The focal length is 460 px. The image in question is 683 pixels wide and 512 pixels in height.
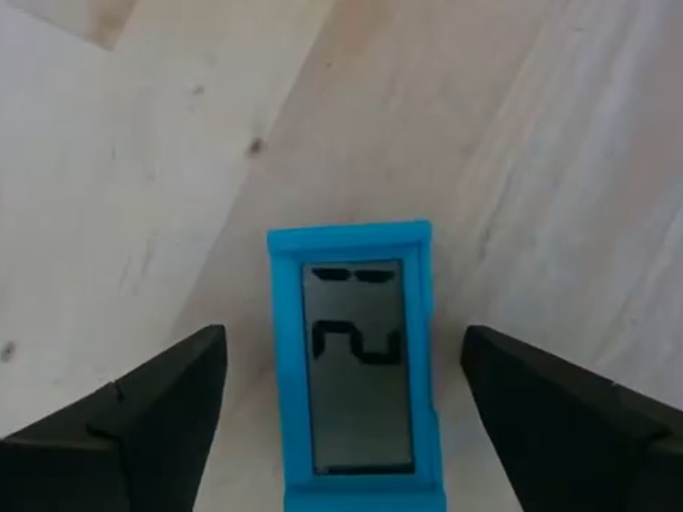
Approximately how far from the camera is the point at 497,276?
0.102 meters

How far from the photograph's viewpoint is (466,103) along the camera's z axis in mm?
101

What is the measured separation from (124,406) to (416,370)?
0.054m

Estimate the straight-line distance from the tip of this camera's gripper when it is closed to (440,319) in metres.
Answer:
0.023

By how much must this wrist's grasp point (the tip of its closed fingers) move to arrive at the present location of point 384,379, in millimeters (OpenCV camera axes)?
(7, 4, -18)

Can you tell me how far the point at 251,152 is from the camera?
0.102 m

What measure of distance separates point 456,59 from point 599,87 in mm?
30

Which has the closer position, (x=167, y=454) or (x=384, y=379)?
(x=167, y=454)

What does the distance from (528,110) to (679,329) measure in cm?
5.6

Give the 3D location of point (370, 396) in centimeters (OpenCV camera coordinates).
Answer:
(0.6, 2.8, 9.2)

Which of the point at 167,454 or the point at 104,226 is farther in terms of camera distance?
the point at 104,226

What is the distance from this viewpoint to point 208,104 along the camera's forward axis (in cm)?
10.2

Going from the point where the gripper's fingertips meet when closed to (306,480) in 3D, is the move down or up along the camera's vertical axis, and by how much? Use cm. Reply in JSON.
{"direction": "down", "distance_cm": 2.4}

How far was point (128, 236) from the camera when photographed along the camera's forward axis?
0.339 feet

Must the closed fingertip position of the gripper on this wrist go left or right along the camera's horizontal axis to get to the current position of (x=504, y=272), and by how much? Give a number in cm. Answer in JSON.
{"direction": "right", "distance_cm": 3.4}

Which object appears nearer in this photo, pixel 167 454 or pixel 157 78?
pixel 167 454

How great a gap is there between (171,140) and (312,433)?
71mm

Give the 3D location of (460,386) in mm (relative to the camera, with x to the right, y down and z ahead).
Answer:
(26, 29, 103)

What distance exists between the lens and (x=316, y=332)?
0.092 m

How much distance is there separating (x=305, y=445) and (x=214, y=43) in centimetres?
8.9

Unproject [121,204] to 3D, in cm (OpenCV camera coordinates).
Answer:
(-5.1, -1.2, 10.3)

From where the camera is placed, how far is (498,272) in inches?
4.01

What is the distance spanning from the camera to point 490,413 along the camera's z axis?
9.9 cm

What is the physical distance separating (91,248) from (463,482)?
0.100 meters

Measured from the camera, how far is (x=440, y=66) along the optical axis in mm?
101
